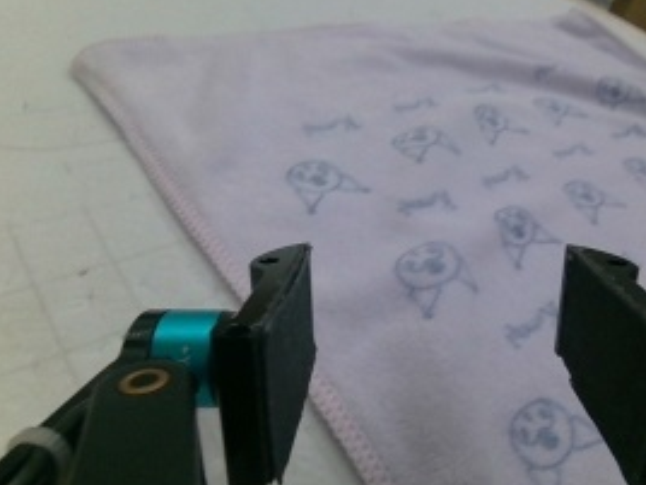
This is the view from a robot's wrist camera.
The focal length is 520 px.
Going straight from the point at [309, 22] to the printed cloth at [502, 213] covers 17.1 cm.
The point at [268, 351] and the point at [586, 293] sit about 5.6 cm from each other.
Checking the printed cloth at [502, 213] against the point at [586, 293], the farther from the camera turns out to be the printed cloth at [502, 213].
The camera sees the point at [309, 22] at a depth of 30.3 cm.
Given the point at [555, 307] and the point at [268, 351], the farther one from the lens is the point at [555, 307].
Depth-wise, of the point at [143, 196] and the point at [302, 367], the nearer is the point at [302, 367].
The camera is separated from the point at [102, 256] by 15.5 cm.
